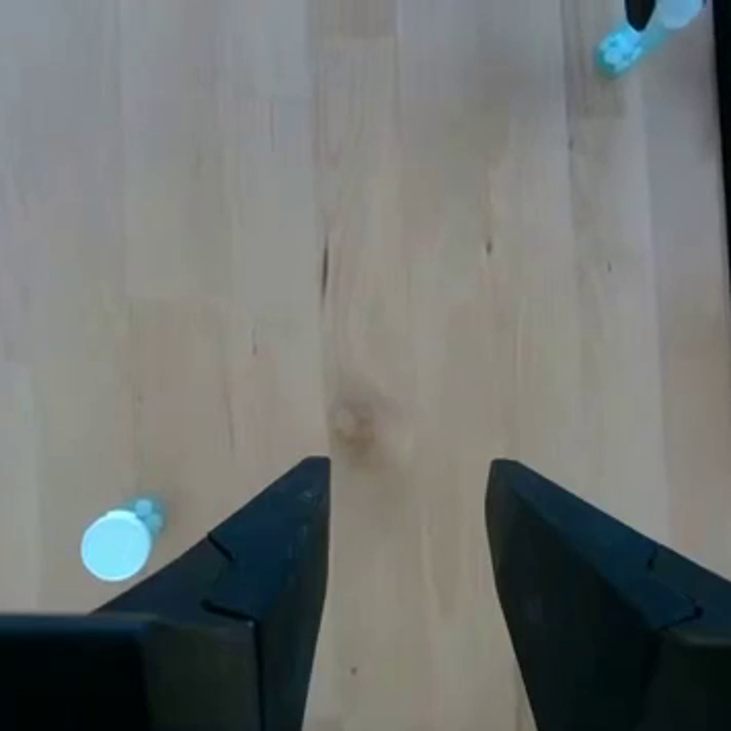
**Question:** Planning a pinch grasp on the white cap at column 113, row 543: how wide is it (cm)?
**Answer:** 2.8 cm

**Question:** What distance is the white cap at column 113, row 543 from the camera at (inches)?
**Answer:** 10.5 in

